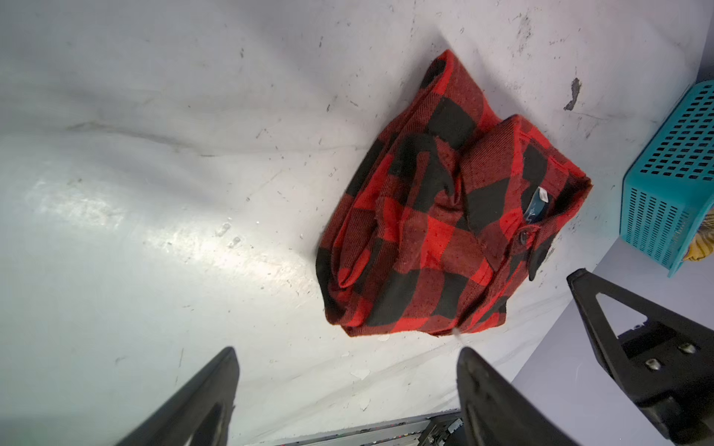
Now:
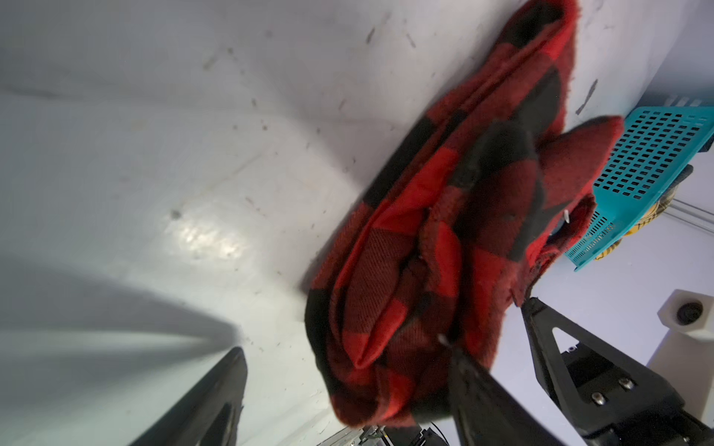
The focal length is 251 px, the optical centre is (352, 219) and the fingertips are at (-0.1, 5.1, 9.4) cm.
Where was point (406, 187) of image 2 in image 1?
[369, 181]
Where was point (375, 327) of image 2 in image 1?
[353, 264]
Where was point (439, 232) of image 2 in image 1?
[384, 202]
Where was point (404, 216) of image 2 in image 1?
[369, 198]
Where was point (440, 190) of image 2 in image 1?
[384, 178]
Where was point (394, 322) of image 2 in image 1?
[363, 261]
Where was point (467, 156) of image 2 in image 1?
[396, 156]
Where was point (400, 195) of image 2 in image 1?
[366, 187]
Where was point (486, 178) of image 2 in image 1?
[413, 167]
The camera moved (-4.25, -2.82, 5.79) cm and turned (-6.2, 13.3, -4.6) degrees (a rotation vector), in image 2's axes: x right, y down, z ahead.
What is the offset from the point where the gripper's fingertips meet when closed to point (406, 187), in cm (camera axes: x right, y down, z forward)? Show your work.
Same point in image 1: (369, 181)
Lens distortion: small
With the camera's turn undone = (369, 181) rotated by (6.2, -13.3, 4.6) degrees = (314, 151)
Disparity in x = 314 − 406 = -92 px
Pixels from centre = 314 − 352 = -38 px
Depth = (focal length × move right − pixels from centre × move ahead) ÷ disparity = (251 × (-4.25) − (-38) × 5.79) ÷ (-92) = (-1066.75 − (-220.02)) ÷ (-92) = -846.73 ÷ (-92) = 9.2 cm
Right of the camera = (x − centre x) × depth ÷ focal length = (406 − 352) × 9.2 ÷ 251 = 2.0 cm
Down from the camera = (y − centre y) × depth ÷ focal length = (187 − 219) × 9.2 ÷ 251 = -1.2 cm
From the fingertips = (right, down, depth) − fingertips = (2.0, -1.2, 9.2) − (-0.1, 5.1, 9.4) = (2.1, -6.3, -0.2) cm
Would the fingertips close on that exact spot? no
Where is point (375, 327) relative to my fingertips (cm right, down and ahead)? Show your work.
Same point in image 1: (353, 264)
Lens distortion: small
With the camera's turn undone = (353, 264) rotated by (6.2, -13.3, 4.6) degrees = (291, 235)
Disparity in y = 235 − 327 = -92 px
Pixels from centre = 235 − 219 = 16 px
Depth = (focal length × move down − pixels from centre × move ahead) ÷ disparity = (251 × (-2.82) − 16 × 5.79) ÷ (-92) = (-707.82 − 92.64) ÷ (-92) = -800.46 ÷ (-92) = 8.7 cm
Right of the camera ≈ 0.8 cm
Down from the camera ≈ 3.5 cm
From the fingertips = (right, down, depth) − fingertips = (0.8, 3.5, 8.7) − (-0.1, 5.1, 9.4) = (0.9, -1.6, -0.7) cm
Would the fingertips close on that exact spot? maybe
